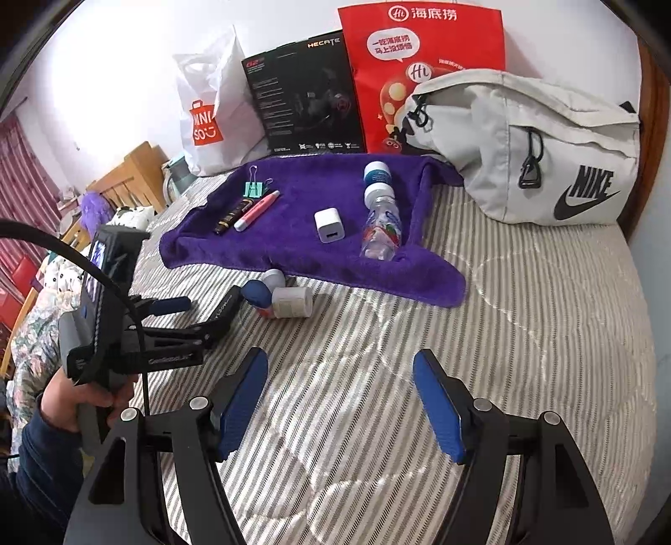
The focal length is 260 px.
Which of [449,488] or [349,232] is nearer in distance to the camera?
[449,488]

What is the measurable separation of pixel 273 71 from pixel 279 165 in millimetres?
189

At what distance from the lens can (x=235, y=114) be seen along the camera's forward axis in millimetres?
393

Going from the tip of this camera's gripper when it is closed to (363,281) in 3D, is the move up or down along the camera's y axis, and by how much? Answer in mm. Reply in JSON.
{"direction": "up", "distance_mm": 39}

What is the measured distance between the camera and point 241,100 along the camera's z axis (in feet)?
1.24

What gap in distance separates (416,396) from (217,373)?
0.599 ft

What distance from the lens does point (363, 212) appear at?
0.31 meters

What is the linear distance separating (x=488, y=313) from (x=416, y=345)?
0.245 ft

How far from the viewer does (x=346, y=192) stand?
345 millimetres

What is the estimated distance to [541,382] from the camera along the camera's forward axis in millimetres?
154

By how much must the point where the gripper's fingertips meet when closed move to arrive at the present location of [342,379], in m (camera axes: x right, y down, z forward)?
(0.000, 0.039, 0.069)

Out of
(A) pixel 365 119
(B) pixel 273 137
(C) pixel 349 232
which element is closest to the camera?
(C) pixel 349 232

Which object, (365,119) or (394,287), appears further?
(365,119)

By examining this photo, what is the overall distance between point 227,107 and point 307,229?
32.7 cm

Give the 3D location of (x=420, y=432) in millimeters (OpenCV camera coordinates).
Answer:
(58, 108, 160)

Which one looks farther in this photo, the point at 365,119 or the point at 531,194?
the point at 365,119

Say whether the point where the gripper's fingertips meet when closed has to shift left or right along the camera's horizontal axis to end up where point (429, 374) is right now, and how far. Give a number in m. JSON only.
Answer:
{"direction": "right", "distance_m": 0.034}

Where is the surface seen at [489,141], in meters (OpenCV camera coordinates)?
(0.152, -0.147, 0.201)

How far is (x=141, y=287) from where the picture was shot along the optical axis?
0.34 metres

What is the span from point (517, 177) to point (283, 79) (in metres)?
0.40

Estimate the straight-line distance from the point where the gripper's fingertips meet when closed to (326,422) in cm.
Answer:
8.6

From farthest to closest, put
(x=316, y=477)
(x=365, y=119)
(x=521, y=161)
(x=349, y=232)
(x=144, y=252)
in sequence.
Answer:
1. (x=144, y=252)
2. (x=365, y=119)
3. (x=349, y=232)
4. (x=521, y=161)
5. (x=316, y=477)

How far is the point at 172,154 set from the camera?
29.28 inches

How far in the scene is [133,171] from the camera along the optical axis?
2.310 ft

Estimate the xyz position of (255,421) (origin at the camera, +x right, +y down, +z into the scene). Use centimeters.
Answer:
(-7.2, 11.5, 18.7)

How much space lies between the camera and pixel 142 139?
2.284ft

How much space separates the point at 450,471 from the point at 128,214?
164.6 cm
